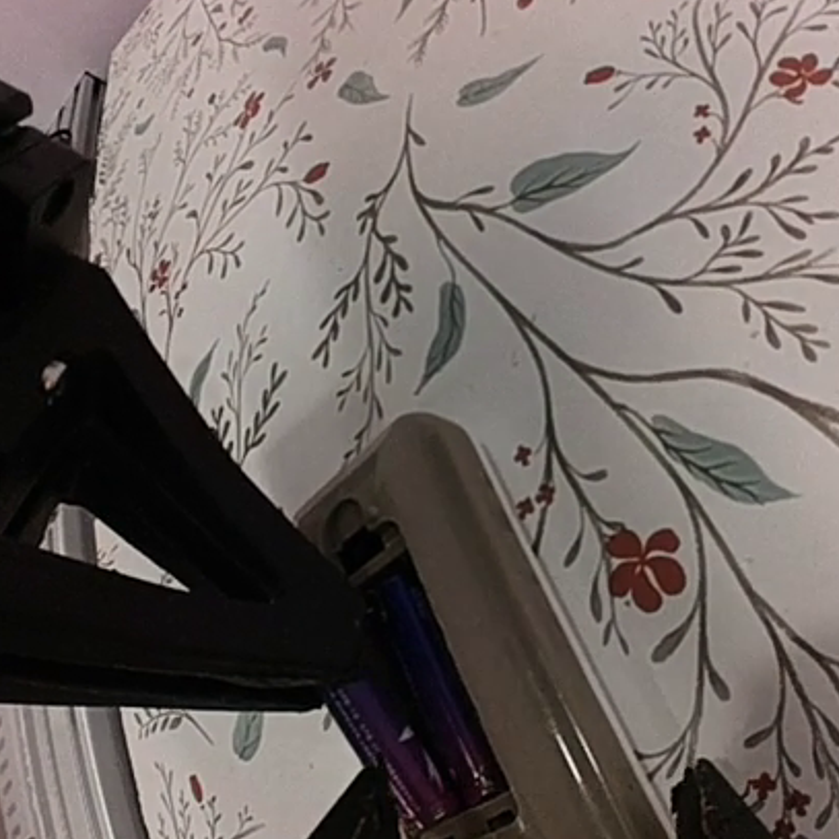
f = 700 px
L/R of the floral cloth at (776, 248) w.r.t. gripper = right
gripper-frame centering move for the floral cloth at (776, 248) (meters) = 0.045 right, then 0.067 up
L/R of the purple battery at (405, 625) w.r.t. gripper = left
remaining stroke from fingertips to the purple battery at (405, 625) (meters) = 0.028
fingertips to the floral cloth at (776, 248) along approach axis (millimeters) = 61
